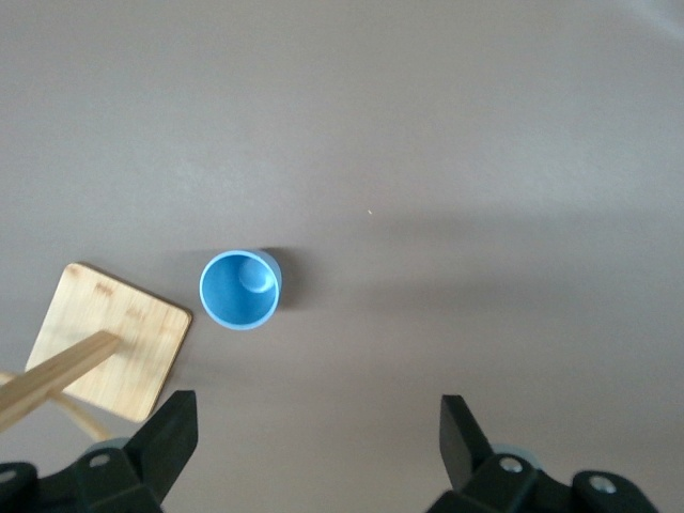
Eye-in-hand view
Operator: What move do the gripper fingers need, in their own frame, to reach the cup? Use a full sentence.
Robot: The gripper-frame move from the fingertips to the cup is 11.8 cm left, 0.8 cm up and 34.6 cm forward.
